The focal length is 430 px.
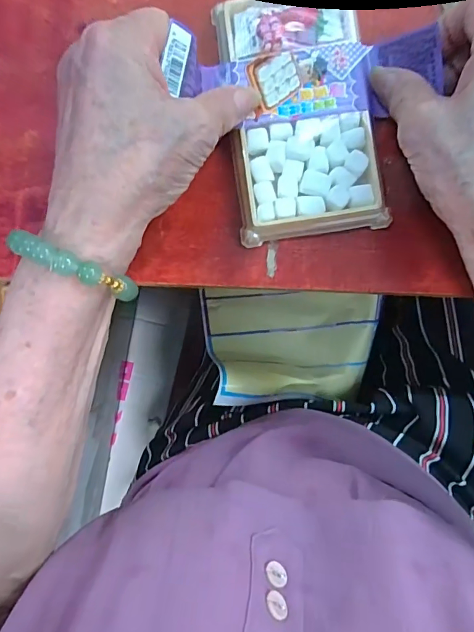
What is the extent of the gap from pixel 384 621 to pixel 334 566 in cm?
3.6

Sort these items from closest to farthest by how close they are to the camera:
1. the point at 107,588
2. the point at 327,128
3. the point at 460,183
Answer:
the point at 460,183 < the point at 107,588 < the point at 327,128

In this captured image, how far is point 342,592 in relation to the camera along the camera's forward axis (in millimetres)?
208

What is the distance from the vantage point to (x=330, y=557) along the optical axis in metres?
0.225

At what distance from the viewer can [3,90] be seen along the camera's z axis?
0.838 feet

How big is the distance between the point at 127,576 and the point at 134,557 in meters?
0.012

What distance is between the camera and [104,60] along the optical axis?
171mm

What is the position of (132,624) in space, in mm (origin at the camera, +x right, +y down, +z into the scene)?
(-43, 128, 177)

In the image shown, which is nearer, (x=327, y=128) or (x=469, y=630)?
(x=469, y=630)

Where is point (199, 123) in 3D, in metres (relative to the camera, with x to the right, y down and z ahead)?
(-0.016, -0.083, 0.186)

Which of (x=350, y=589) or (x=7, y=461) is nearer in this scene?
(x=7, y=461)

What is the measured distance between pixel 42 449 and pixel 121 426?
0.455 metres

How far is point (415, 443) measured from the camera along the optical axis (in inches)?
13.73

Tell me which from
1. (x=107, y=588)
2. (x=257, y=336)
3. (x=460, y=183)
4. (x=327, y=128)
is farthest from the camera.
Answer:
(x=257, y=336)

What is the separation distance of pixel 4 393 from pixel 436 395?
33.2cm

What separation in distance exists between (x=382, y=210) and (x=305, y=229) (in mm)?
42

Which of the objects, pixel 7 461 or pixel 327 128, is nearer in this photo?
pixel 7 461

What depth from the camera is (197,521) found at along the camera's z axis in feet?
0.754

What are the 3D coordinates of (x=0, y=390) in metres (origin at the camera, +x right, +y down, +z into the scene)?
(-0.098, 0.031, 0.178)

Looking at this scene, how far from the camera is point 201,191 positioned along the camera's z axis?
24.3cm

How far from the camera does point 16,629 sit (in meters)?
0.177

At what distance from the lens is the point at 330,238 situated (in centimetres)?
23.6
